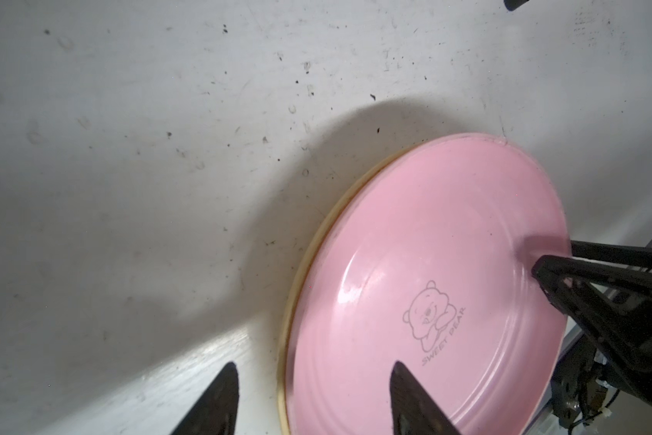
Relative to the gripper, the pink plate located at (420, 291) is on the right.
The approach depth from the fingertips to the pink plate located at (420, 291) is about 6.0 cm.
